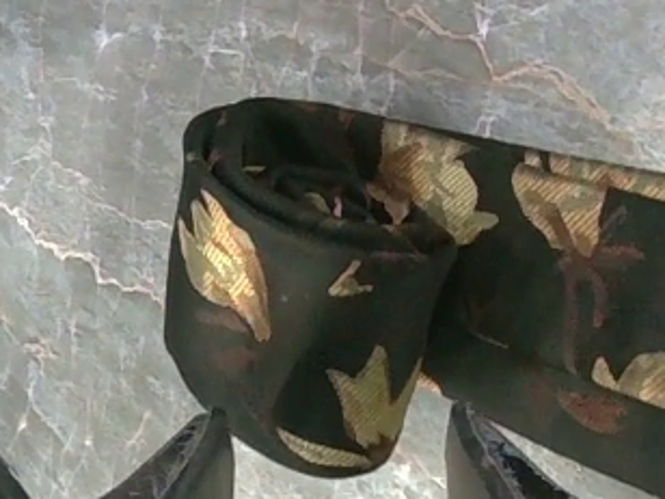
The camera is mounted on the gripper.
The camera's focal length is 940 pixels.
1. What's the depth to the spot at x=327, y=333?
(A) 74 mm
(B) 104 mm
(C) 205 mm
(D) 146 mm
D
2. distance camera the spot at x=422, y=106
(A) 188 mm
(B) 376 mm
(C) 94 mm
A
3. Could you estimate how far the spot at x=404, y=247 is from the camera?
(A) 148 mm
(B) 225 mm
A
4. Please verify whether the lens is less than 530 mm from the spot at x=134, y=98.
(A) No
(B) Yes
B
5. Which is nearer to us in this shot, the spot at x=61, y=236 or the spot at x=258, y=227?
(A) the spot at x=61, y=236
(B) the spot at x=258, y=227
B
